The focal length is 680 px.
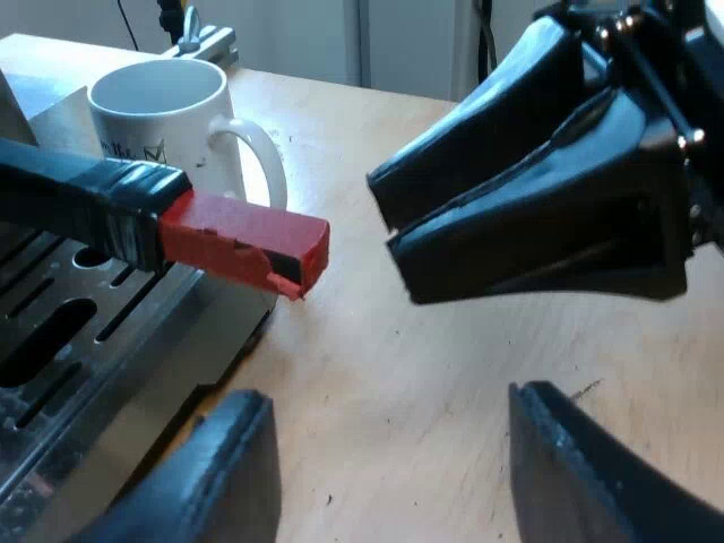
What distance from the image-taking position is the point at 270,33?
1254mm

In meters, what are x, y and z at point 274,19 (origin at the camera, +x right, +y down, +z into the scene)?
(-0.173, -0.482, 1.236)

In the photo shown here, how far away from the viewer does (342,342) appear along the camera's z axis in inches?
14.62

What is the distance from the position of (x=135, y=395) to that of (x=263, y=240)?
0.12 m

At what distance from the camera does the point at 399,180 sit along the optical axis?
0.21 m

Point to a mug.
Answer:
[158, 108]

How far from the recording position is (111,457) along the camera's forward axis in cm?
26.9

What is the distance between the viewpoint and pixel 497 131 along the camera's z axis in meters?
0.20

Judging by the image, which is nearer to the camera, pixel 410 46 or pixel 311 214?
pixel 311 214

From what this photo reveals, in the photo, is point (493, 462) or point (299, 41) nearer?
point (493, 462)

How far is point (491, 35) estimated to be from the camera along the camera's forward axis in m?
1.23

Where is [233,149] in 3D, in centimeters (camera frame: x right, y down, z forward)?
(-8.4, -8.5, 42.1)

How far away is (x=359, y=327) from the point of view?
380 mm

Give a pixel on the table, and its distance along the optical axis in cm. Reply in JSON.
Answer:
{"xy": [453, 385], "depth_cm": 34.6}

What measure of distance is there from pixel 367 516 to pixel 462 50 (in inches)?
42.34

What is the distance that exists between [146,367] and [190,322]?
30mm

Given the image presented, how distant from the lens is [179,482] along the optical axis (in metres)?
0.09

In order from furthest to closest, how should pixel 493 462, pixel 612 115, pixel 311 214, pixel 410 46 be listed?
pixel 410 46
pixel 311 214
pixel 493 462
pixel 612 115

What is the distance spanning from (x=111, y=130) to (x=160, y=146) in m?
0.03
